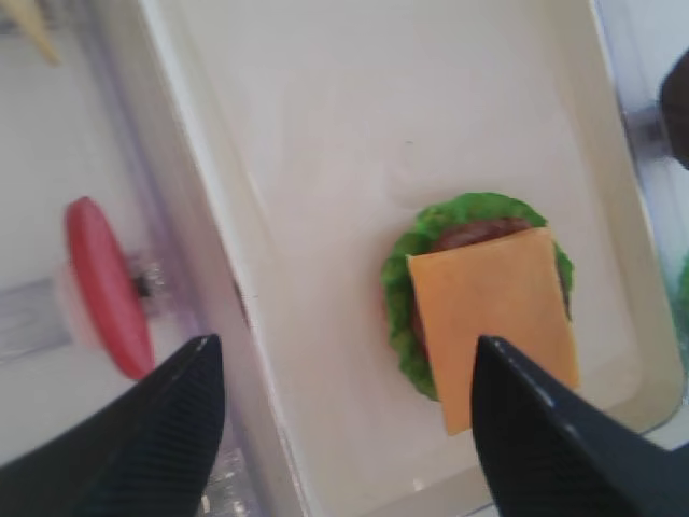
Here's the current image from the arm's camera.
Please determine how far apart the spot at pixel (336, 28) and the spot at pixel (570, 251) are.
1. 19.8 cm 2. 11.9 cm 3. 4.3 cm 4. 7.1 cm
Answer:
1. 19.8 cm
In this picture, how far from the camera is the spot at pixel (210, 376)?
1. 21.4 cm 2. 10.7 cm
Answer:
2. 10.7 cm
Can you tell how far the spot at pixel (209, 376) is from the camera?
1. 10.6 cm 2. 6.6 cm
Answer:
1. 10.6 cm
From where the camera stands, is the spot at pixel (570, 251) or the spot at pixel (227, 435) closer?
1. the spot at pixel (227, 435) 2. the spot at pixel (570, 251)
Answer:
1. the spot at pixel (227, 435)
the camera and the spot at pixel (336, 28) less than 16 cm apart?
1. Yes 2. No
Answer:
2. No
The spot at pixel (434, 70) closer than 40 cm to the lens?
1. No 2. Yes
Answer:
2. Yes
